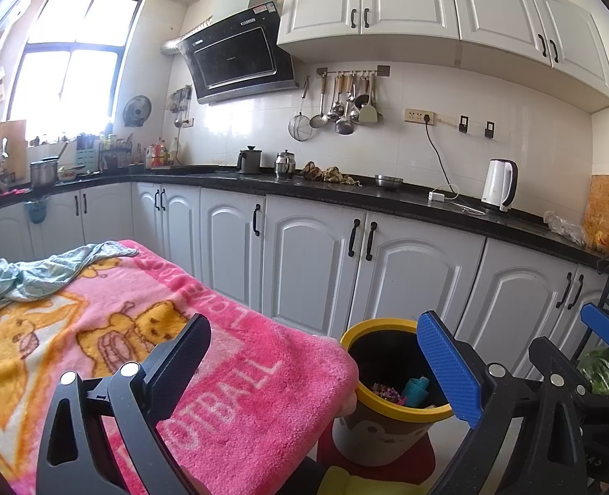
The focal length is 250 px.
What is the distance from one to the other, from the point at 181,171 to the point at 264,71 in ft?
2.613

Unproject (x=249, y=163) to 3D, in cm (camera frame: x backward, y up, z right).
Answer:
(-148.3, 51.5, -33.8)

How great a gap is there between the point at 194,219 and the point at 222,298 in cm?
87.2

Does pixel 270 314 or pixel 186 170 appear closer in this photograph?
pixel 270 314

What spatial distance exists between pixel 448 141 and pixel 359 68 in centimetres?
64.2

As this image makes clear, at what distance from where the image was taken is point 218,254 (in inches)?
46.26

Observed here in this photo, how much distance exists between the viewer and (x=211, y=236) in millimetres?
1168

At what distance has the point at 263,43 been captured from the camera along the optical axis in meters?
1.124

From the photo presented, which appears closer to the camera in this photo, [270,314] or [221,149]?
[270,314]

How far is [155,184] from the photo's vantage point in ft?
4.358

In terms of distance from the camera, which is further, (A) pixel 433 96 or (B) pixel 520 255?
(A) pixel 433 96

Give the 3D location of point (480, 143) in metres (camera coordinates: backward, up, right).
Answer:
(-0.966, 0.524, 0.876)

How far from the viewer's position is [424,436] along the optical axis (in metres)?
0.450

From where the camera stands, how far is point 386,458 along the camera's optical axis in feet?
1.234

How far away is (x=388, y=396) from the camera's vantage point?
19.01 inches

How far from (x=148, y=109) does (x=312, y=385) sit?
8.433ft

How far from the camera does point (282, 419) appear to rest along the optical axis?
0.752 ft
